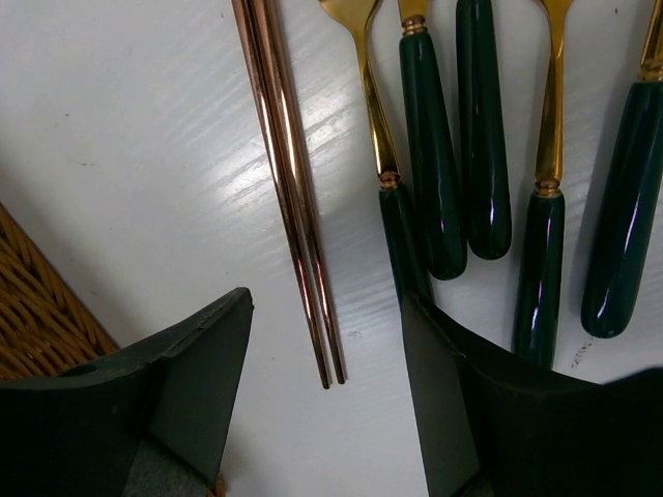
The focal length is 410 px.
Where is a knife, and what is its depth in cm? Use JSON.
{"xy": [431, 149], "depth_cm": 13.0}
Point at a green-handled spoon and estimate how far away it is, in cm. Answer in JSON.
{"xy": [636, 170], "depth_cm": 11.8}
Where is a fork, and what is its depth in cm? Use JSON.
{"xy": [537, 305], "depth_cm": 14.1}
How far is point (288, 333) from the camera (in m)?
0.189
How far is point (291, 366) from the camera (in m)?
0.197
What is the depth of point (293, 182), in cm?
15.5
